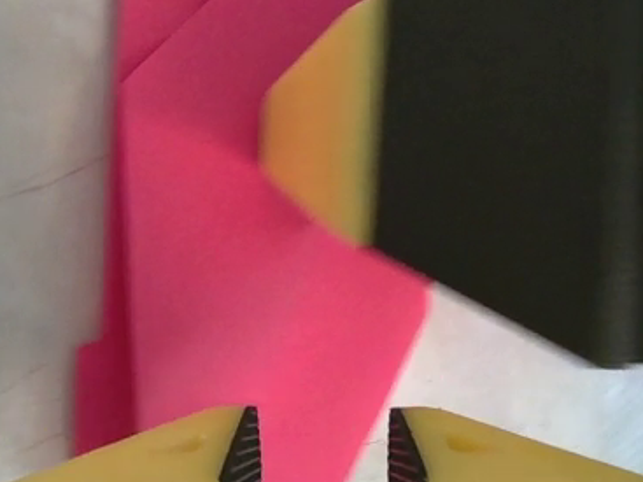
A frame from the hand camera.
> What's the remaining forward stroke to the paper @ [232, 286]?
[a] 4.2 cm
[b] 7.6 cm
[a] 4.2 cm
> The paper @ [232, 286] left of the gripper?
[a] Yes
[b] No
[a] Yes
